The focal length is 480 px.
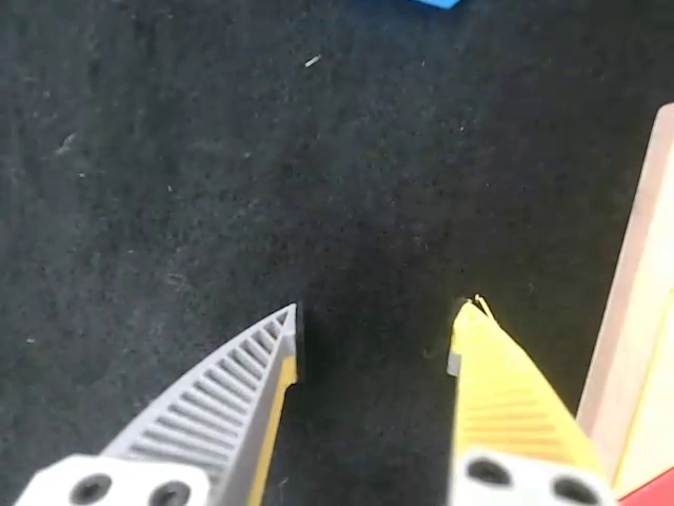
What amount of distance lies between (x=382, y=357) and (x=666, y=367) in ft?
0.258

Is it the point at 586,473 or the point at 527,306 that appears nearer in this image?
the point at 586,473

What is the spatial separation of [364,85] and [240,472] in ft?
0.340

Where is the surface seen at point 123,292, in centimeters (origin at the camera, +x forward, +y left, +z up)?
(14.0, 5.9, -1.3)

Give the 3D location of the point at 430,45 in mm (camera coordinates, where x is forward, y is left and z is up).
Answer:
(136, -30, 57)

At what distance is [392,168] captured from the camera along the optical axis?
5.51 inches

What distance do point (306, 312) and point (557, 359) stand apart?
0.079 meters

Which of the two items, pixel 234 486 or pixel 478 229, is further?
pixel 478 229

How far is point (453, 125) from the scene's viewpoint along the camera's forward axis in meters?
0.140

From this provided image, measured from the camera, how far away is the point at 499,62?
0.138 metres

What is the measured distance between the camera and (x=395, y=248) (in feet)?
0.469

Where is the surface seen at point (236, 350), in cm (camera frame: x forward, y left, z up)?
(10.9, 2.0, -2.4)

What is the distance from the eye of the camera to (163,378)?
14.4 centimetres

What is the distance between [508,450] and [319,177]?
0.086 m

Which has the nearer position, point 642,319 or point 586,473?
point 586,473

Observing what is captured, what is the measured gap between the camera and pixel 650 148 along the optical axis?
0.466 ft

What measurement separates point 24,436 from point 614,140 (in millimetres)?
197

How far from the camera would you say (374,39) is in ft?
0.443

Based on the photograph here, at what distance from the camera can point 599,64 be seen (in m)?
0.139

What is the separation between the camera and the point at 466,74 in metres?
0.138

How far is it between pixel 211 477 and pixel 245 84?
3.95 inches
